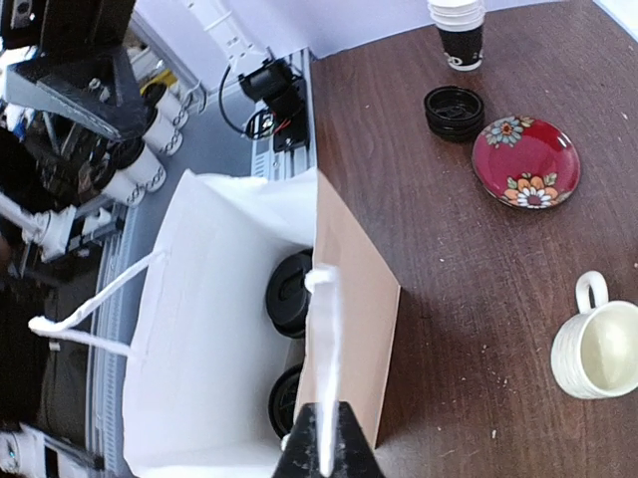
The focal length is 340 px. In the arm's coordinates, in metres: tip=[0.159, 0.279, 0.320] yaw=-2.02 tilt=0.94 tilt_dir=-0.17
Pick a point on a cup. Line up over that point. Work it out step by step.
Cup: pixel (594, 349)
Where the gripper would land: (423, 396)
Error right in the picture ≈ 0.209 m
Error up in the picture ≈ 0.020 m
Picture right, in the arm's axes = (cos(yaw), sin(yaw)) = (cos(-2.02), sin(-2.02)) = (-0.434, -0.901)
Picture up, in the arm's axes = (-sin(yaw), cos(yaw)) = (0.901, -0.434)
Move = error right × picture right + error up × picture up = 0.209 × (-0.434, -0.901) + 0.020 × (0.901, -0.434) = (-0.073, -0.197) m
Target = tip + move = (0.159, 0.279) + (-0.073, -0.197) = (0.086, 0.082) m
Length of the move = √((-0.073)² + (-0.197)²) = 0.210 m
Already lined up (within 0.02 m)? 0.210 ≥ 0.02, so no
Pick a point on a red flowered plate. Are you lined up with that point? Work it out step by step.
Red flowered plate: pixel (525, 161)
Where the gripper would land: (423, 396)
Error right in the picture ≈ 0.187 m
Error up in the picture ≈ 0.281 m
Picture right, in the arm's axes = (cos(yaw), sin(yaw)) = (cos(-2.02), sin(-2.02)) = (-0.434, -0.901)
Picture up, in the arm's axes = (-sin(yaw), cos(yaw)) = (0.901, -0.434)
Move = error right × picture right + error up × picture up = 0.187 × (-0.434, -0.901) + 0.281 × (0.901, -0.434) = (0.172, -0.290) m
Target = tip + move = (0.159, 0.279) + (0.172, -0.290) = (0.331, -0.011) m
Length of the move = √(0.172² + (-0.290)²) = 0.337 m
Lined up (within 0.02 m)? 0.337 ≥ 0.02, so no
